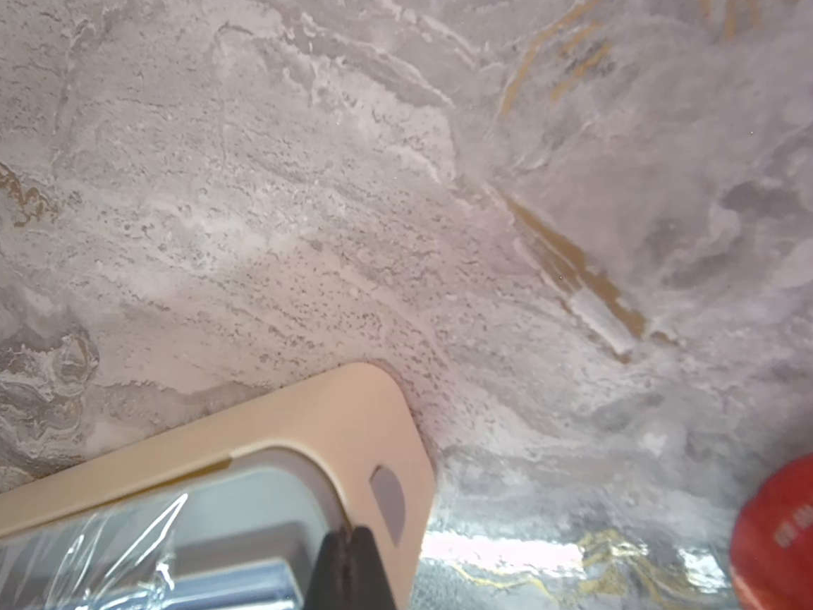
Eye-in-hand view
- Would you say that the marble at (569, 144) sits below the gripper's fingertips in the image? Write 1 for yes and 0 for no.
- 0
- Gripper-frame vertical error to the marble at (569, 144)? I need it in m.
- up: 0.063 m
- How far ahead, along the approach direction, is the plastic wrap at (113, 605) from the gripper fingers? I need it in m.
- 0.009 m
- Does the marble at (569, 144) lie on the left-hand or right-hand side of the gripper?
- right
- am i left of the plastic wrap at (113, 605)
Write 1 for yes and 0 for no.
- 0
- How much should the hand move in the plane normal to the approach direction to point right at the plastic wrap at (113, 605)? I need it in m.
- left: 0.057 m, down: 0.030 m
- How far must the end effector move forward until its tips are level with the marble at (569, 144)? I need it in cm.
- 6.7 cm
